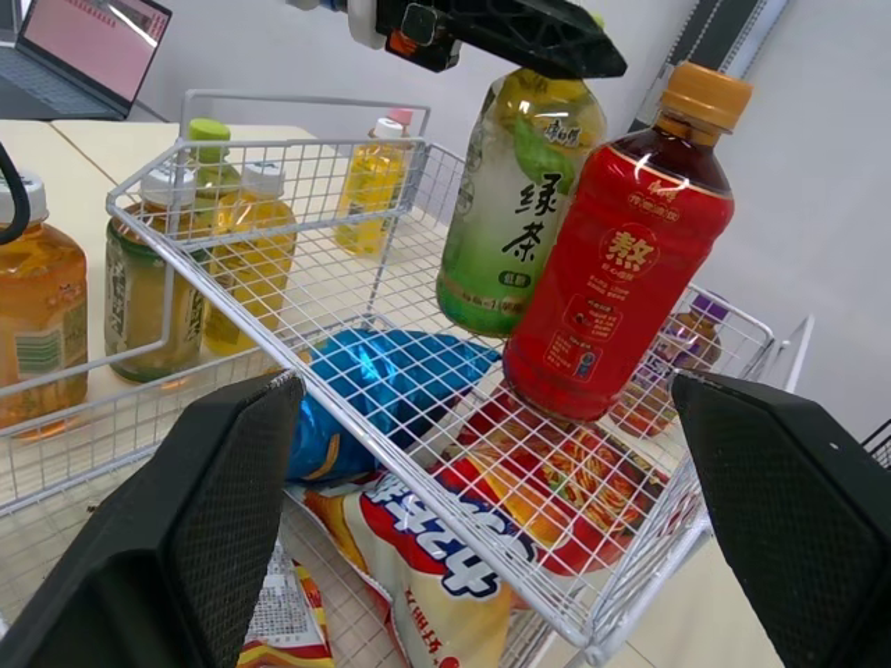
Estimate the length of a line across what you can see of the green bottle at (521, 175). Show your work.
Actual size: about 12.1 cm
Endpoints: (463, 328), (558, 81)
Size in pixels = sqrt((558 - 463)^2 + (328 - 81)^2) = 265 px
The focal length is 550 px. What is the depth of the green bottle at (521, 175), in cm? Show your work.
Distance = focal length * actual size / size in pixels = 550 * 12.1 / 265 = 25.1 cm
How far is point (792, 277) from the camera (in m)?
0.723
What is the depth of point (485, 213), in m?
0.247
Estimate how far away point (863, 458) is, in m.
0.066
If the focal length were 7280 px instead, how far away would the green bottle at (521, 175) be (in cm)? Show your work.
Distance = focal length * actual size / size in pixels = 7280 * 12.1 / 265 = 332.4 cm
